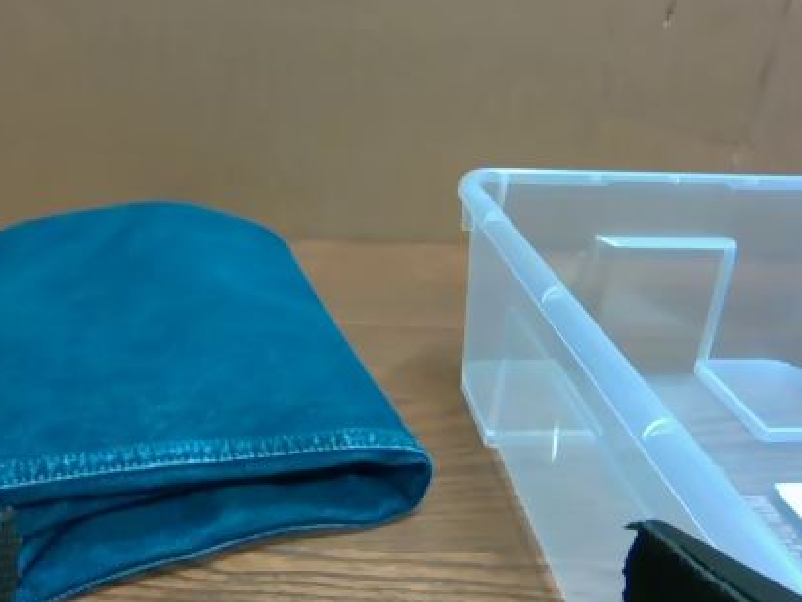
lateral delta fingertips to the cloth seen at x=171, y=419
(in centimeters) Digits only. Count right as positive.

-6.6

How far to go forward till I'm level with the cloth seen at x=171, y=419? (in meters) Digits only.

0.165

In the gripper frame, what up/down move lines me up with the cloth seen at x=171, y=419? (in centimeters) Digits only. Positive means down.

9.3

